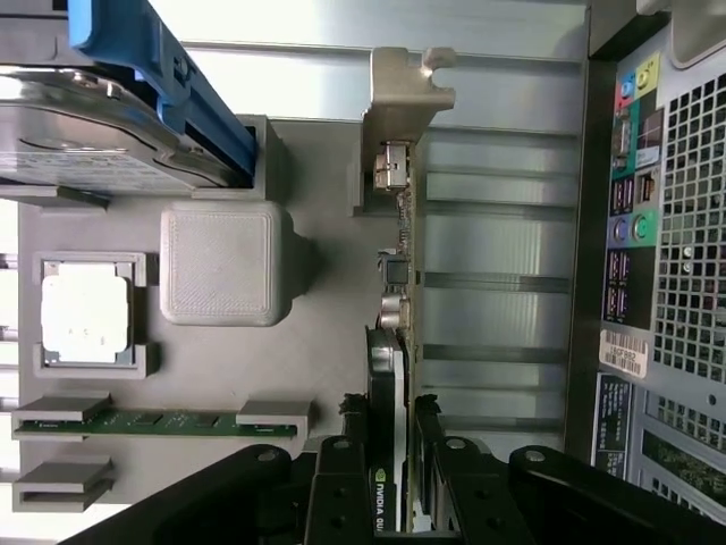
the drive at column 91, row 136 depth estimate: 5 inches
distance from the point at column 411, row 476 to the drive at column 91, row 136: 5 inches
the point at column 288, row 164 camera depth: 9 inches
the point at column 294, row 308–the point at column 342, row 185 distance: 3 inches
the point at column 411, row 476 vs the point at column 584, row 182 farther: the point at column 584, row 182
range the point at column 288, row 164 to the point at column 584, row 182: 6 inches
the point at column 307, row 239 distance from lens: 9 inches
